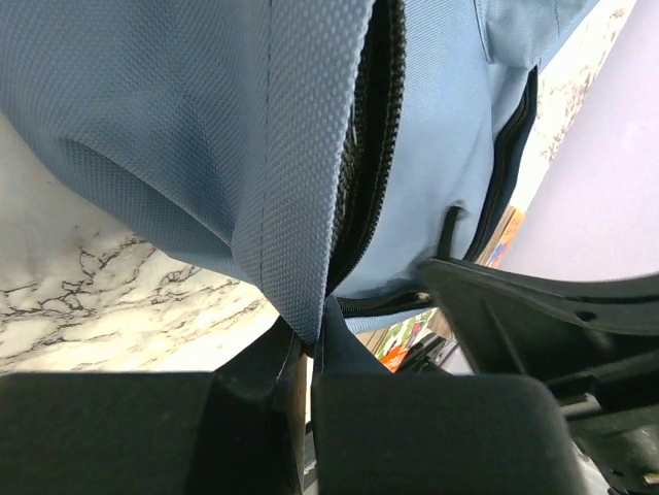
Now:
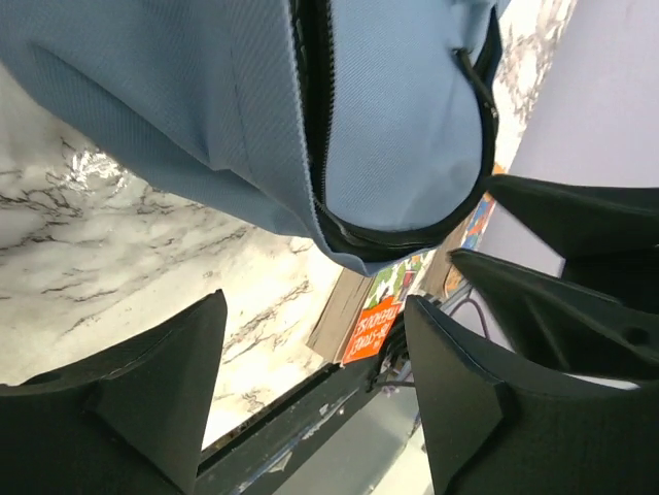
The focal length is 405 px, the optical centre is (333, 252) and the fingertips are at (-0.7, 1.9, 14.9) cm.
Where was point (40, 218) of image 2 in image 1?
[53, 323]
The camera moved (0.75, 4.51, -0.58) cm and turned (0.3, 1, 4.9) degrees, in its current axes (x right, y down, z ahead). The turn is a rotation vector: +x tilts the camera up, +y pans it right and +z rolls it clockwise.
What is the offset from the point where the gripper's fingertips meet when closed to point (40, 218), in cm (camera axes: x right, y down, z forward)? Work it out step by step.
In image 1: (53, 323)
Lens distortion: small
Corrected for the turn = (53, 323) rotated by (-0.3, -1, -4.9) degrees = (49, 350)
Disparity in y = 350 - 218 = 132 px
Pixels from centre = 350 - 252 = 98 px
Depth = (focal length · move down - pixels from centre · move ahead) / disparity = (405 · 4.51 - 98 · (-0.58)) / 132 = (1826.55 - (-56.84)) / 132 = 1883.39 / 132 = 14.3 cm
Right of the camera ≈ -10.5 cm
Down from the camera ≈ -1.2 cm
Offset = (right, down, depth) - fingertips = (-10.5, -1.2, 14.3) - (-0.7, 1.9, 14.9) = (-9.8, -3.1, -0.6) cm
Is that point where the fingertips would close? no
